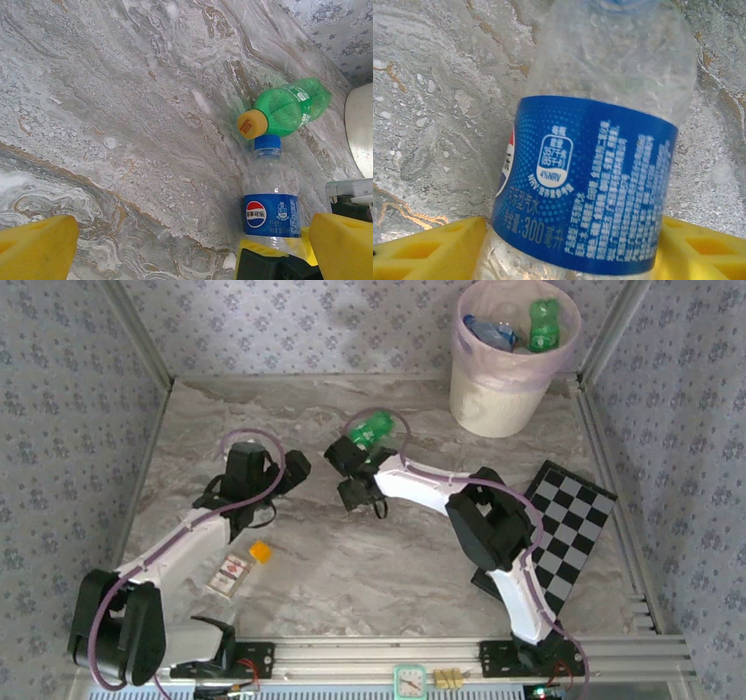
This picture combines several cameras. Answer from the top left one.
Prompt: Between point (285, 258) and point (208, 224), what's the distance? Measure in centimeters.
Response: 8.5 cm

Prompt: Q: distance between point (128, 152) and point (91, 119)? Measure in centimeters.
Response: 4.3 cm

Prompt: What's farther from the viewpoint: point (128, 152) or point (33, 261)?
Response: point (128, 152)

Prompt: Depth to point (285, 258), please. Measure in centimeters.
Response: 17.4 cm

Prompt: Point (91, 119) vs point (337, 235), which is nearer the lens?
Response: point (337, 235)

